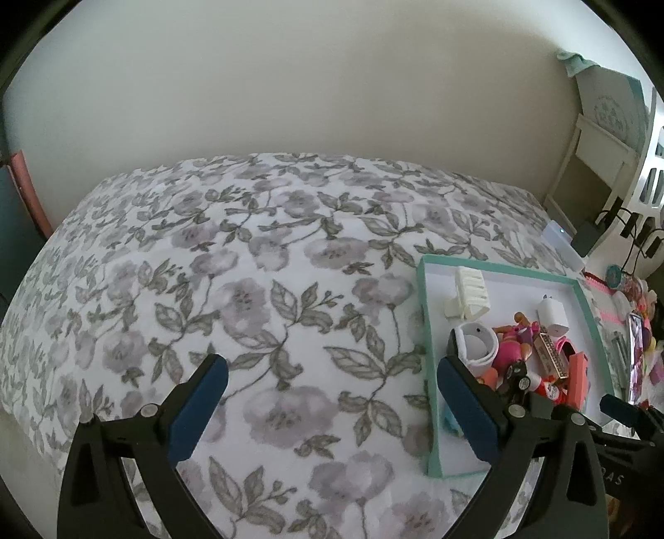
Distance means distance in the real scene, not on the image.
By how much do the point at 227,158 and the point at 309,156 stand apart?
7.74 inches

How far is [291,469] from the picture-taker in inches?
6.63

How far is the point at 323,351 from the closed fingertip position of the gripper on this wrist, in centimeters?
11.3

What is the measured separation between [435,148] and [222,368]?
596mm

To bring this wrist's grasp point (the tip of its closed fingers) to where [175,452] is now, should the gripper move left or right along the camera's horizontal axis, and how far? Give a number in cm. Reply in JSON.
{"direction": "left", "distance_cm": 4.8}

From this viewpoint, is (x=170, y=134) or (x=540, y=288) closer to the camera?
(x=540, y=288)

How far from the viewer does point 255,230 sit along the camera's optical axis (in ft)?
1.13

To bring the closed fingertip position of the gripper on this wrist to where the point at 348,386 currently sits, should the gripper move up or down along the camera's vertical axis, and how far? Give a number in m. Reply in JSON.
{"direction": "down", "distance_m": 0.057}

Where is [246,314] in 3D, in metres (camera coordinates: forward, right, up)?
(0.261, -0.090, -0.031)

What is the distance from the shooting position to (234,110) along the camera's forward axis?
0.46 meters

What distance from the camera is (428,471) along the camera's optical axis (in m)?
0.16

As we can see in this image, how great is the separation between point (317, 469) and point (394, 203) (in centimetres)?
36.5

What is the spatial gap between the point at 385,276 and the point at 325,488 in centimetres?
23.4

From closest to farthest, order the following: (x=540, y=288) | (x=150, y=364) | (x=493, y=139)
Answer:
(x=150, y=364) → (x=540, y=288) → (x=493, y=139)

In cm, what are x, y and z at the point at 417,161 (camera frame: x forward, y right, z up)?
(52.0, 20.2, 28.6)

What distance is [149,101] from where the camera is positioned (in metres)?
0.41

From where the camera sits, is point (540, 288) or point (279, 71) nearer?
point (540, 288)

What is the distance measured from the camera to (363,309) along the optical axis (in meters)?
0.27

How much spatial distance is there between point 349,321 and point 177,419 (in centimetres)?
21.0

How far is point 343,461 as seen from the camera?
175mm

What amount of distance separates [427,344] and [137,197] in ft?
2.02

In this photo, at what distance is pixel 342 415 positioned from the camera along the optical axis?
20.1 cm

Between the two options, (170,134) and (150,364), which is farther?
(170,134)

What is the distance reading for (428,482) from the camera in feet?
0.52

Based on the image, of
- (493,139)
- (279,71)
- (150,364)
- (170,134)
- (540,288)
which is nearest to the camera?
(150,364)

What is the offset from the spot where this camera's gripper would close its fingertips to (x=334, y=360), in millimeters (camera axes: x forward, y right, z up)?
(103, 4, -37)

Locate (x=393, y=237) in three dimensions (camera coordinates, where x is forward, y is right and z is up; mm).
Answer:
(338, 86, 65)
